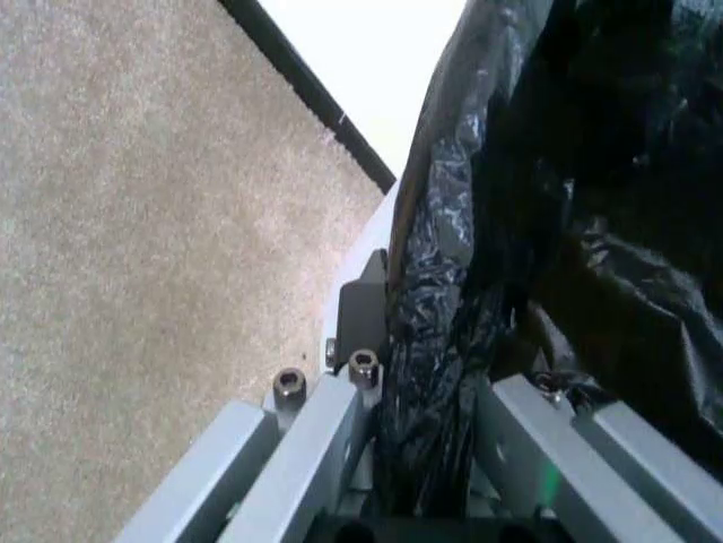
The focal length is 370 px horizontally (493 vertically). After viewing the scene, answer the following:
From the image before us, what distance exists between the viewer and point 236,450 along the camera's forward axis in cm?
7.1

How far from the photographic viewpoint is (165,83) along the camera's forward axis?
484 mm

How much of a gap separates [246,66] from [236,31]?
0.039 m

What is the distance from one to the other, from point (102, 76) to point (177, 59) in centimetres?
9.7

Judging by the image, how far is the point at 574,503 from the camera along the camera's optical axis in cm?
6.2

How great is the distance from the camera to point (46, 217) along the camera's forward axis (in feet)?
1.288

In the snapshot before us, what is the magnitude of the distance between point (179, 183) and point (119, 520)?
32.0 centimetres

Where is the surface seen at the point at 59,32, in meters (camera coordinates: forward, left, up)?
(0.401, 0.331, 0.199)

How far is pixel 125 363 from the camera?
1.470ft

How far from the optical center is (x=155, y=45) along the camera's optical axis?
47.4cm

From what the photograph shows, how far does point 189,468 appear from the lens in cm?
6.7

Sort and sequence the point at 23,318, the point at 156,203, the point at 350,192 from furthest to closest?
the point at 350,192
the point at 156,203
the point at 23,318

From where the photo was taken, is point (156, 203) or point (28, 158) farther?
point (156, 203)

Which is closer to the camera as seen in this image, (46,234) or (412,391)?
(412,391)

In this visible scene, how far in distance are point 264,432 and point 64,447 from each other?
1.520 feet

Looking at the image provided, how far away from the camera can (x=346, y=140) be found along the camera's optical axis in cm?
72.6

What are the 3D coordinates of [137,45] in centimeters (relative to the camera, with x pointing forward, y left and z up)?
(45.8, 28.0, 21.4)

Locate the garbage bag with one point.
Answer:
[543, 226]
